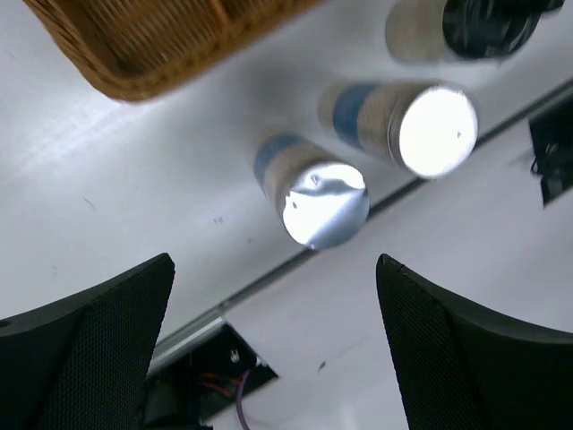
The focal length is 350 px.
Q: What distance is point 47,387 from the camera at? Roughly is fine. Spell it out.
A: Seven centimetres.
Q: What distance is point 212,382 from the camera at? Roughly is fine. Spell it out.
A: Forty-three centimetres.
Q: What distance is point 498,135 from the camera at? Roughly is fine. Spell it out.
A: Forty centimetres.
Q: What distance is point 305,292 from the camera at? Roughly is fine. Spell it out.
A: Forty-one centimetres.
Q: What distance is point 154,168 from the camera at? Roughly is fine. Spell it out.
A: Thirty-three centimetres.
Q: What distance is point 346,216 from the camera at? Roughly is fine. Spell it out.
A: Twenty-two centimetres.
